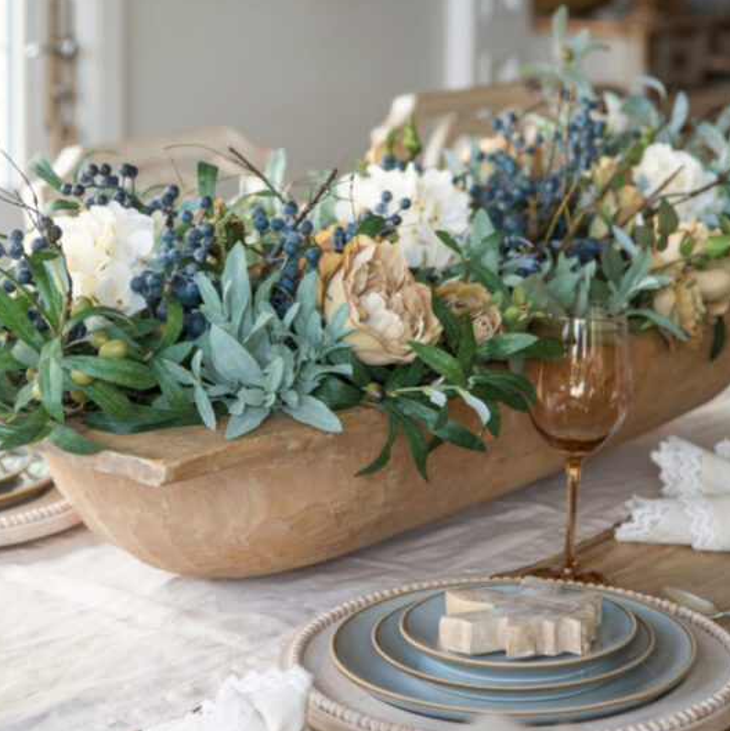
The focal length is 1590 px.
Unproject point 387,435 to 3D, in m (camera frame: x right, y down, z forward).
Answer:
(0.02, 0.05, 1.14)

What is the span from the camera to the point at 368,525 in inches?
47.2

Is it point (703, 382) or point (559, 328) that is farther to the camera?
point (703, 382)

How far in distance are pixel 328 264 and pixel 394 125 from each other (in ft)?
3.45

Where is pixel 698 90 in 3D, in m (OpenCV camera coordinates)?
(1.37, -1.13, 6.48)

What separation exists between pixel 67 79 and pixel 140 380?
211 centimetres

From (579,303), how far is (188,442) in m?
0.41

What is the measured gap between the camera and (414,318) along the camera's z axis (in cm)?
112

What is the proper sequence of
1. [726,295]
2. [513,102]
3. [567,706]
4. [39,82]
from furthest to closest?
[39,82]
[513,102]
[726,295]
[567,706]

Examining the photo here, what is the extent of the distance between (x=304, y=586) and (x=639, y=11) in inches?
212

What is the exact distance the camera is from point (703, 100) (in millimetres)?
6284

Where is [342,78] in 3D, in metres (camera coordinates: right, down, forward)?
(-0.05, -0.66, 3.64)

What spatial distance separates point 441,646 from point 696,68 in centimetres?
581

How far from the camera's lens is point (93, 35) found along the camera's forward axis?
3.02 metres

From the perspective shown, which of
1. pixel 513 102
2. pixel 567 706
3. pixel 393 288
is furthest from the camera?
pixel 513 102

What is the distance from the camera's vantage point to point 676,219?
1.37m

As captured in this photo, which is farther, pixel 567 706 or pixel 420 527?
pixel 420 527

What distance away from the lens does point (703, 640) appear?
1021 mm

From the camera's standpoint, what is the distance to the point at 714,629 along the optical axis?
104cm

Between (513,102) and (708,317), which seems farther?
(513,102)

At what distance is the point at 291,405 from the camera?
1.07 m

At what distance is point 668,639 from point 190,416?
343 mm

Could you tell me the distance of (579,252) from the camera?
139 centimetres
